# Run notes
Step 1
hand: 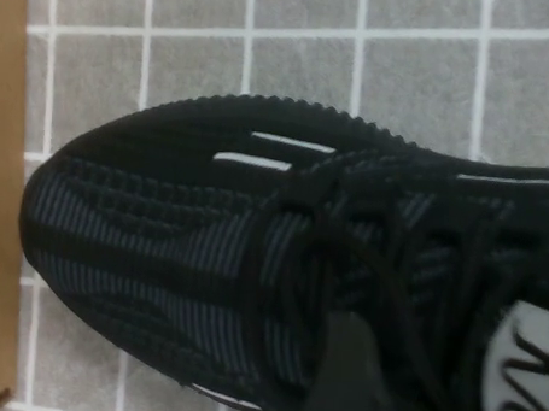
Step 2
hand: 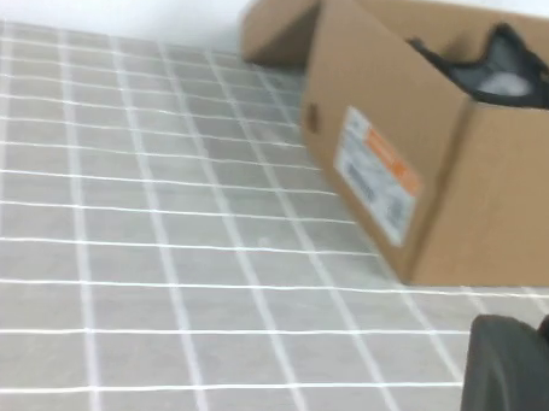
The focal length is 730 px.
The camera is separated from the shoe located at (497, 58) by 588 mm.
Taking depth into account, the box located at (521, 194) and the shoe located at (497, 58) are 195 mm apart.
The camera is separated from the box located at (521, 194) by 431 mm.
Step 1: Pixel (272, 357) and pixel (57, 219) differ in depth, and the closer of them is pixel (272, 357).
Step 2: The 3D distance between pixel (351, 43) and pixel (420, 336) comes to 220 mm.
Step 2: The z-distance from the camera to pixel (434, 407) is 360 mm.
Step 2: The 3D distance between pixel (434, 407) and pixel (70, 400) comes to 174 mm.
